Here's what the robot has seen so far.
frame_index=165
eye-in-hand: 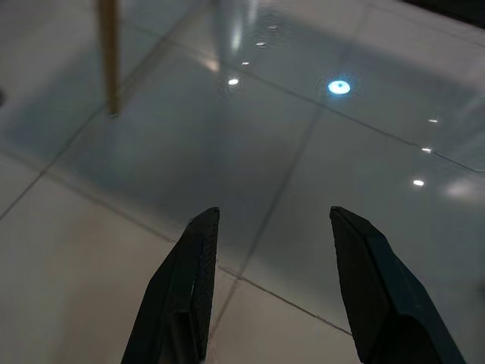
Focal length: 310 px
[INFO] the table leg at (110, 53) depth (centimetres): 74.9
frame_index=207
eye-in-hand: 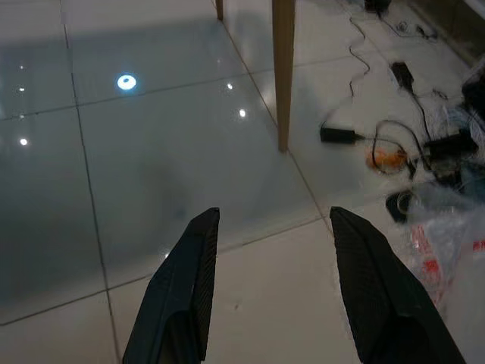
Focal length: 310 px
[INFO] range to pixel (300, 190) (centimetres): 84.3
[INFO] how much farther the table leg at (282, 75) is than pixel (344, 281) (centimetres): 60.1
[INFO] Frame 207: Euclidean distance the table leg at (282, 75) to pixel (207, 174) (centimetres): 32.8
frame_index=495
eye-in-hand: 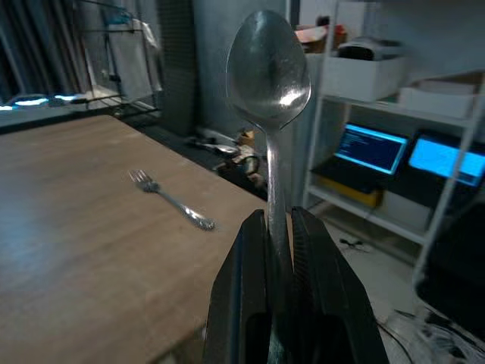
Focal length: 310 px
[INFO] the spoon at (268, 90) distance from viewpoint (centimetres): 13.3
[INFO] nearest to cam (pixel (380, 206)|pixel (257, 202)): pixel (257, 202)
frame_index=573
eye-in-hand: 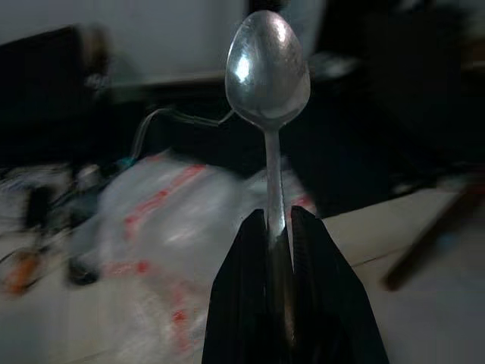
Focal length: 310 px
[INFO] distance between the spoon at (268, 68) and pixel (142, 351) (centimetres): 79.3
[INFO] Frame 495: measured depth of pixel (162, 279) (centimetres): 27.9
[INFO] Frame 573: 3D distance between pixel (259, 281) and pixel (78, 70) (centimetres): 115.8
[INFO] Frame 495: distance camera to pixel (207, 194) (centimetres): 40.8
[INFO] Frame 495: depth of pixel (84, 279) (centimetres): 28.3
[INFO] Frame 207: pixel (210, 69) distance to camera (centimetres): 104.2
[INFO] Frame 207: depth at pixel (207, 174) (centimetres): 84.9
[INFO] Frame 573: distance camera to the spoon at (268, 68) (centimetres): 13.1
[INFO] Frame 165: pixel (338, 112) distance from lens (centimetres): 92.7
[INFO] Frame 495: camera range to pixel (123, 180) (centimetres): 45.5
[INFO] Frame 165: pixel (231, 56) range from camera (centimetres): 99.1
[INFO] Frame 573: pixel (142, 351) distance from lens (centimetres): 72.8
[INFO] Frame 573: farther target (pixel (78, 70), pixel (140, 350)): pixel (78, 70)
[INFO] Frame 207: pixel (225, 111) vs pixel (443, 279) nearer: pixel (443, 279)
